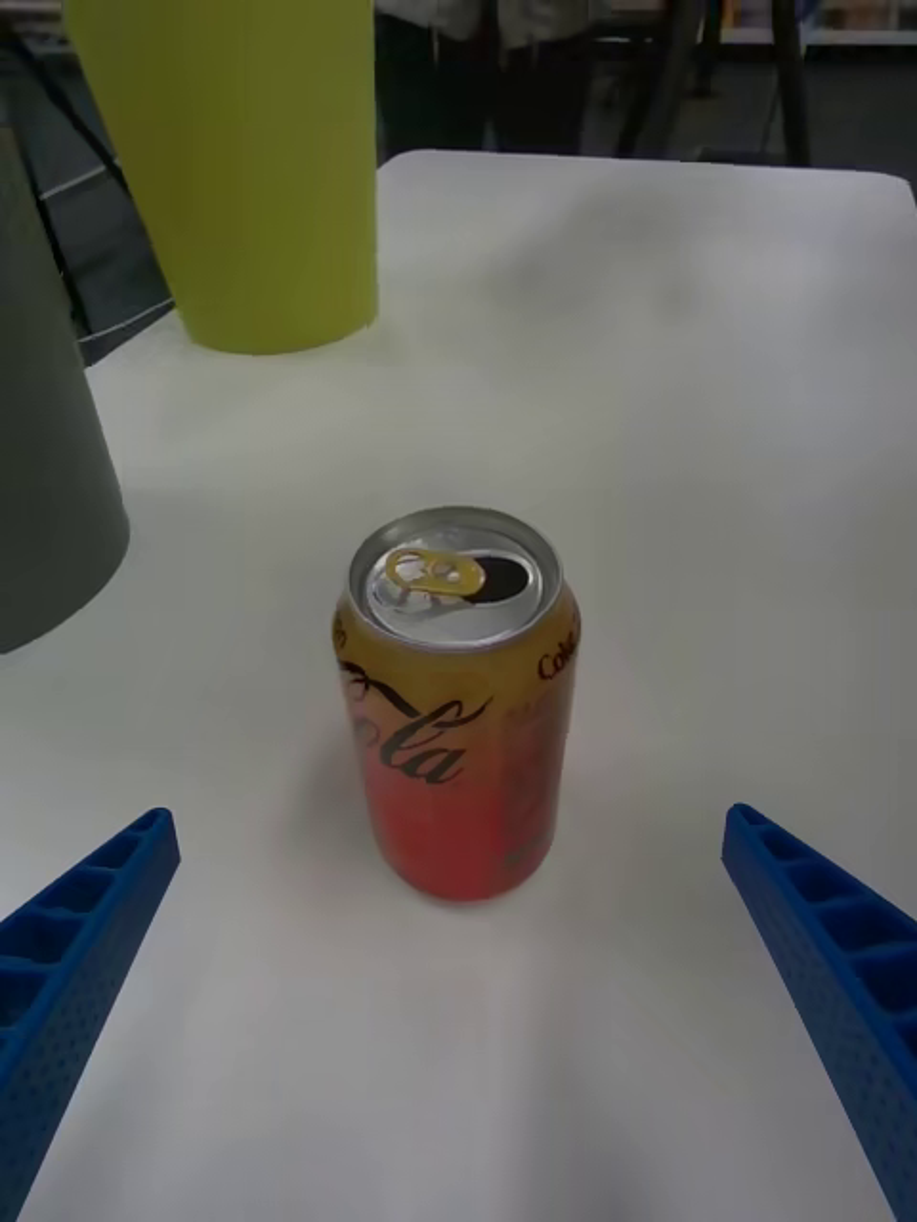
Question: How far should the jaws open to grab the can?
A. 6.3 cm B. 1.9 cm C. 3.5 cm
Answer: A

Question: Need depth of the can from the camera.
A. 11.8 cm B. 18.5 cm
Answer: B

